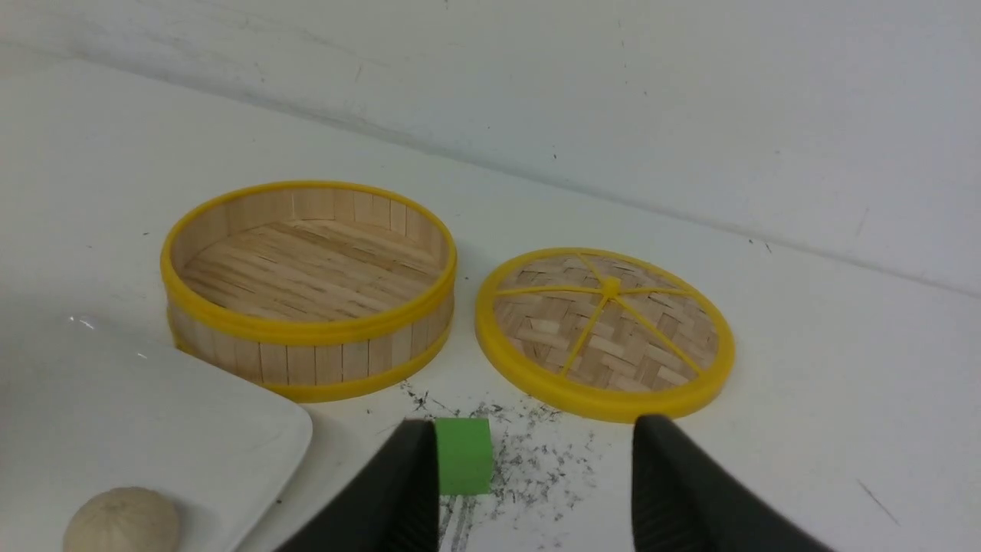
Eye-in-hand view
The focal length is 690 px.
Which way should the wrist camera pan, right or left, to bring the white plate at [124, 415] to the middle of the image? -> left
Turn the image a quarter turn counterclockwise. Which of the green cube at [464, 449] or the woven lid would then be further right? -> the green cube
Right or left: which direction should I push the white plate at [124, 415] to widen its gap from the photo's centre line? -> left
